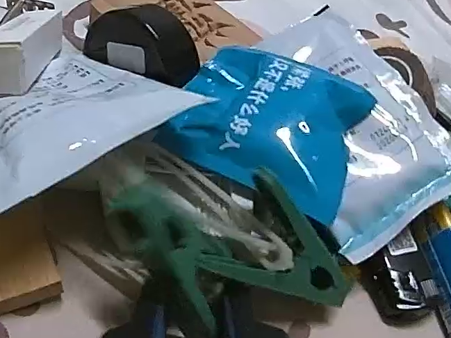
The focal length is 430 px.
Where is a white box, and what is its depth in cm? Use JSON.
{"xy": [11, 54], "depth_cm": 12.4}
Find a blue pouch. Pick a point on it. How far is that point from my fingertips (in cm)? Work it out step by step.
Where the fingertips would meet: pixel (188, 296), depth ≈ 13.1 cm
Blue pouch: pixel (277, 114), depth ≈ 13.1 cm
Forward = object depth - fingertip depth = 13.1 - 13.1 = 0.0 cm
Right of the fingertips ≈ 2.8 cm
Down from the fingertips ≈ -5.7 cm
Straight-line distance = √(forward² + right² + down²) = √(0.0² + 2.8² + (-5.7)²) = 6.4 cm
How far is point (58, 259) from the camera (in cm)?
12.2
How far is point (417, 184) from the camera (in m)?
0.14
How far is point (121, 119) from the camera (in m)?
0.11
